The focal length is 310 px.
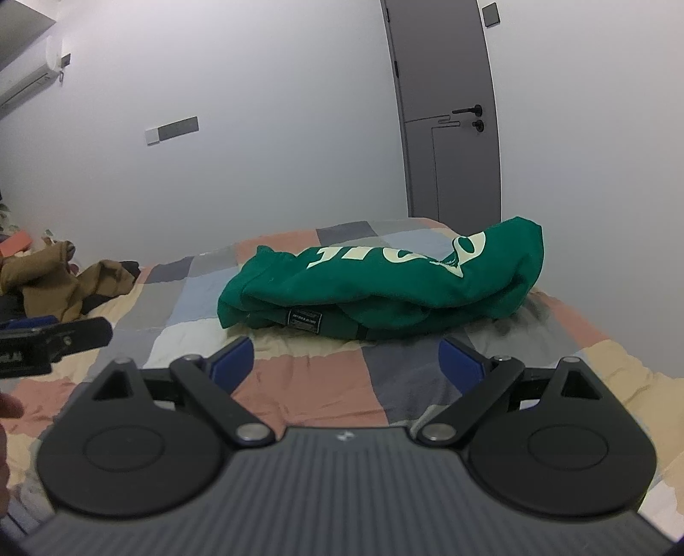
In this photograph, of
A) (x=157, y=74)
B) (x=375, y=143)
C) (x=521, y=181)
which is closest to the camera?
(x=521, y=181)

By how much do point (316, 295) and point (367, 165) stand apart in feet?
6.10

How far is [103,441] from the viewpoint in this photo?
4.2cm

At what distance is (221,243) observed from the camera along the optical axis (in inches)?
77.27

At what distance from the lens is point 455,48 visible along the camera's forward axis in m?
1.24

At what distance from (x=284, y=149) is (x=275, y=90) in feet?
1.32

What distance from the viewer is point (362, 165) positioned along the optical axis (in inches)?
82.14

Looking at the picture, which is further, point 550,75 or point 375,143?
point 375,143

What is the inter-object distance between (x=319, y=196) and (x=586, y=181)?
1.61 meters

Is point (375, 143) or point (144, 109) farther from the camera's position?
point (375, 143)

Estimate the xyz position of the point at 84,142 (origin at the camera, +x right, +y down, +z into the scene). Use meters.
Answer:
(-1.690, -0.801, 1.427)

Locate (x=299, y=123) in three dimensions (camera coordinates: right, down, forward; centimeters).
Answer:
(-27.5, -90.8, 187.5)

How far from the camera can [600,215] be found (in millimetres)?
775

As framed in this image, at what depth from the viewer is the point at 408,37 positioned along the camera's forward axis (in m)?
1.57

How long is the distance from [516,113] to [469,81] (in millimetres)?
348

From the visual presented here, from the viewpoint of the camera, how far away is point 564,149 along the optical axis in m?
0.86

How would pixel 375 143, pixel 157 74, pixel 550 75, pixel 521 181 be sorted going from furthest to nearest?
1. pixel 375 143
2. pixel 157 74
3. pixel 521 181
4. pixel 550 75

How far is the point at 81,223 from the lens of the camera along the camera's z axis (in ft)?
5.17

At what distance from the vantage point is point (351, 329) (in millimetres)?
414

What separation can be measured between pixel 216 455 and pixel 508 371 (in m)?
0.08

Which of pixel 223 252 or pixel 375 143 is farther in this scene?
pixel 375 143

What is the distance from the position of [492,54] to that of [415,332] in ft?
4.25

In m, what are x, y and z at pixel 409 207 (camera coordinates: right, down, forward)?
(0.499, -0.419, 2.250)
